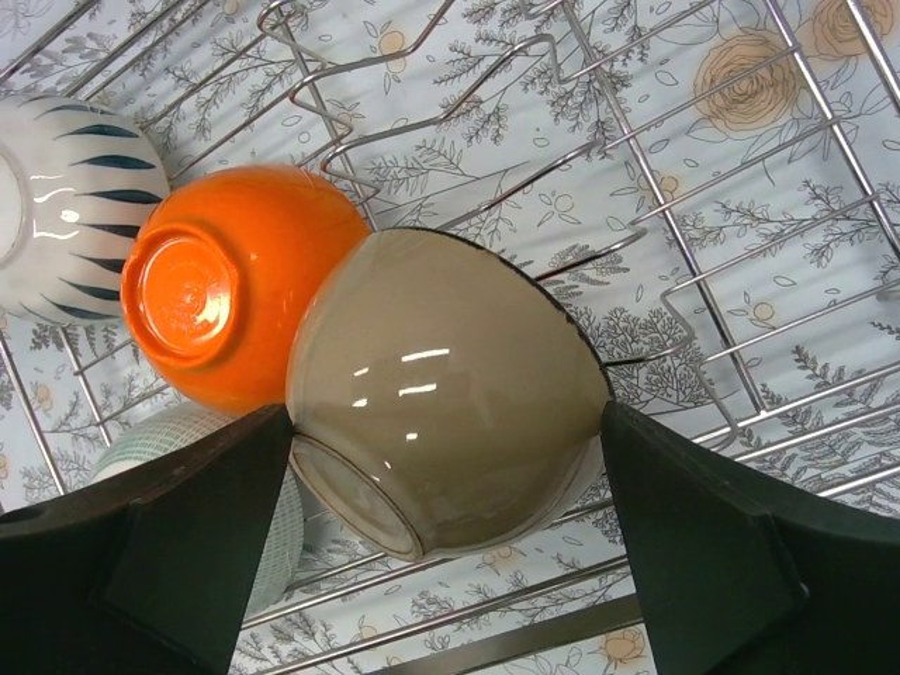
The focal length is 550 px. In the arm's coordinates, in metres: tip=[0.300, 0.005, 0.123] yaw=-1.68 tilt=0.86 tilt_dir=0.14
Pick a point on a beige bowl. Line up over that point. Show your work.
Beige bowl: pixel (447, 393)
Spot straight below the gripper: (445, 414)
Error right in the image: about 0.005 m
Error up in the image: about 0.009 m
Image right, in the arm's axes = (cos(yaw), sin(yaw)) = (cos(-1.68), sin(-1.68)) = (-0.109, -0.994)
Image up, in the arm's axes = (-sin(yaw), cos(yaw)) = (0.994, -0.109)
Move = error right * image right + error up * image up = 0.005 * (-0.109, -0.994) + 0.009 * (0.994, -0.109) = (0.008, -0.006) m
Target = tip + move = (0.300, 0.005) + (0.008, -0.006) = (0.308, -0.001) m
Distance to move = sqrt(0.008^2 + (-0.006)^2) = 0.010 m
Lined up before the move (within 0.02 m)? 0.010 < 0.02, so yes
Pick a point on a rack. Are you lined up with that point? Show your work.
Rack: pixel (726, 429)
Spot straight below the gripper: (445, 414)
Error right in the image: about 0.090 m
Error up in the image: about -0.021 m
Image right, in the arm's axes = (cos(yaw), sin(yaw)) = (cos(-1.68), sin(-1.68)) = (-0.109, -0.994)
Image up, in the arm's axes = (-sin(yaw), cos(yaw)) = (0.994, -0.109)
Move = error right * image right + error up * image up = 0.090 * (-0.109, -0.994) + (-0.021) * (0.994, -0.109) = (-0.031, -0.087) m
Target = tip + move = (0.300, 0.005) + (-0.031, -0.087) = (0.269, -0.082) m
Distance to move = sqrt((-0.031)^2 + (-0.087)^2) = 0.092 m
Lined up (within 0.02 m)? 0.092 >= 0.02, so no
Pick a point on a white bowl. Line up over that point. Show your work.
White bowl: pixel (82, 176)
Spot straight below the gripper: (445, 414)
Error right in the image: about -0.172 m
Error up in the image: about 0.087 m
Image right, in the arm's axes = (cos(yaw), sin(yaw)) = (cos(-1.68), sin(-1.68)) = (-0.109, -0.994)
Image up, in the arm's axes = (-sin(yaw), cos(yaw)) = (0.994, -0.109)
Move = error right * image right + error up * image up = -0.172 * (-0.109, -0.994) + 0.087 * (0.994, -0.109) = (0.105, 0.161) m
Target = tip + move = (0.300, 0.005) + (0.105, 0.161) = (0.405, 0.166) m
Distance to move = sqrt(0.105^2 + 0.161^2) = 0.192 m
Lined up before the move (within 0.02 m)? 0.192 >= 0.02, so no
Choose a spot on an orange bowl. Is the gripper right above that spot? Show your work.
Orange bowl: pixel (227, 266)
Spot straight below the gripper: (445, 414)
Error right in the image: about -0.089 m
Error up in the image: about 0.046 m
Image right, in the arm's axes = (cos(yaw), sin(yaw)) = (cos(-1.68), sin(-1.68)) = (-0.109, -0.994)
Image up, in the arm's axes = (-sin(yaw), cos(yaw)) = (0.994, -0.109)
Move = error right * image right + error up * image up = -0.089 * (-0.109, -0.994) + 0.046 * (0.994, -0.109) = (0.055, 0.083) m
Target = tip + move = (0.300, 0.005) + (0.055, 0.083) = (0.355, 0.088) m
Distance to move = sqrt(0.055^2 + 0.083^2) = 0.100 m
Lined up (within 0.02 m)? 0.100 >= 0.02, so no
